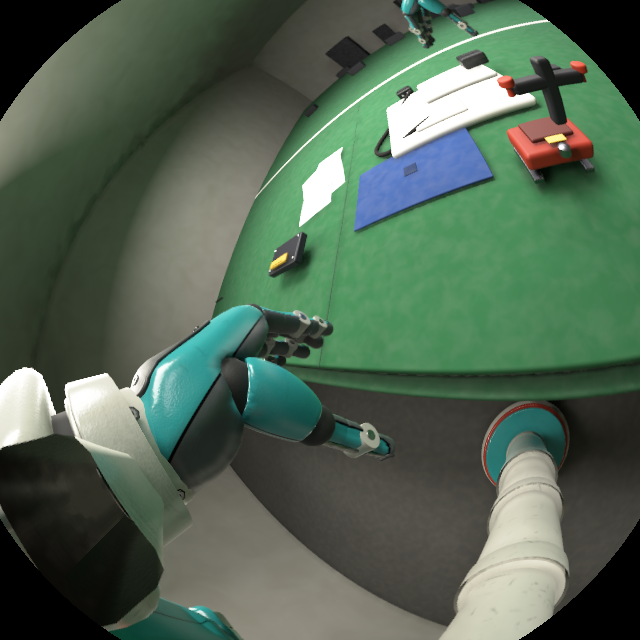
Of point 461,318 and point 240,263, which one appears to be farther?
point 240,263

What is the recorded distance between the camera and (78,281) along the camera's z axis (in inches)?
65.90

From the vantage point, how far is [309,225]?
1.024 meters

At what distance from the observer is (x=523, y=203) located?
302 mm

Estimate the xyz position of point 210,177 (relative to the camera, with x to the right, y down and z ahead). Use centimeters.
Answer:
(-183.1, -238.3, 296.9)

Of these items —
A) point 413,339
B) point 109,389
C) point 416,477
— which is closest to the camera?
point 109,389

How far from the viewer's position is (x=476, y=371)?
33.5 centimetres

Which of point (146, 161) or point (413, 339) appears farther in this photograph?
point (146, 161)

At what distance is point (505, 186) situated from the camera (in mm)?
338

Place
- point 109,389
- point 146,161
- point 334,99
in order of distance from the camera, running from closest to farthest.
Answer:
point 109,389
point 334,99
point 146,161

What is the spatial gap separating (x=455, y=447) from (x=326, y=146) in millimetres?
1994

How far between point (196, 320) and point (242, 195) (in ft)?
7.395

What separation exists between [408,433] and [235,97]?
21.985ft

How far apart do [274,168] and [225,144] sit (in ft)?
6.231

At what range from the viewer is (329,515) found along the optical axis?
118.4 cm

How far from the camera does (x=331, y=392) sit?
1588 mm

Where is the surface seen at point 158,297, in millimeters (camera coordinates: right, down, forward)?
(-2116, -295, 2446)

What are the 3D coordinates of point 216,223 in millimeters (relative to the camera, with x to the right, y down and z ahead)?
(-1599, -1491, 3042)

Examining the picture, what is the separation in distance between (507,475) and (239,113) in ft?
20.179

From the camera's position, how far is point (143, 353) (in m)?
2.249

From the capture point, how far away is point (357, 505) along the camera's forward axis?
1078 millimetres

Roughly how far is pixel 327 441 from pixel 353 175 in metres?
1.062

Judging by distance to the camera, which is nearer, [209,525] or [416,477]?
[416,477]
